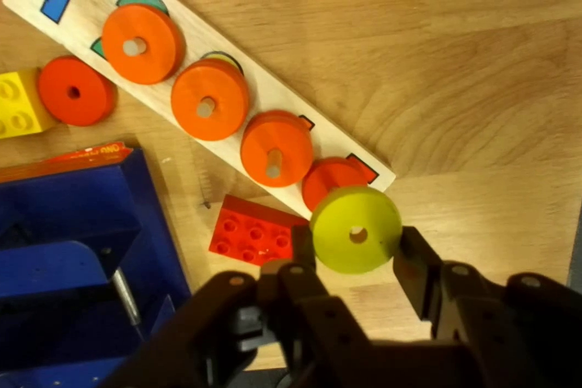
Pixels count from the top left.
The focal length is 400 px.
Vertical direction of the blue tool rack seen at (x=33, y=329) from the wooden board seen at (x=75, y=30) in the frame: down
With respect to the round yellow block seen at (x=355, y=220), the blue tool rack seen at (x=33, y=329) is positioned to the left in the frame.
Which way the wooden board seen at (x=75, y=30) moves to reach the round yellow block seen at (x=355, y=220), left or right in the image: right.
